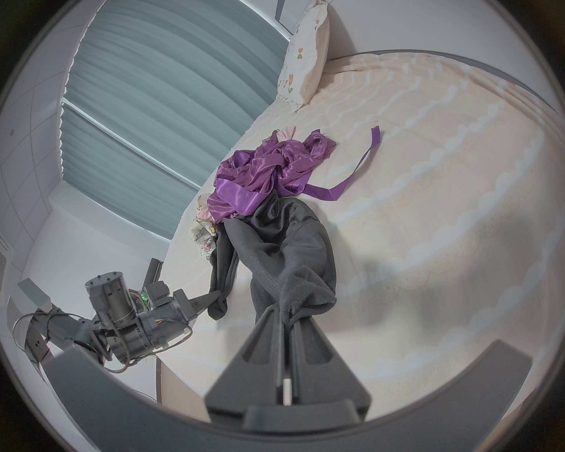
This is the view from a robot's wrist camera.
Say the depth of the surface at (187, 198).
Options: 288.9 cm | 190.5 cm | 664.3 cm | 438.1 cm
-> 190.5 cm
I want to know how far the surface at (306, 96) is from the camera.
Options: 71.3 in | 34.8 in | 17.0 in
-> 17.0 in
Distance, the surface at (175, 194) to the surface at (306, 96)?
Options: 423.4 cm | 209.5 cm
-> 209.5 cm
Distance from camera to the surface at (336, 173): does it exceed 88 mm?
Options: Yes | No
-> Yes
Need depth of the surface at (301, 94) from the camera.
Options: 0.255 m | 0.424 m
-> 0.424 m
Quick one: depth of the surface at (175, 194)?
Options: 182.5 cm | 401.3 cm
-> 182.5 cm
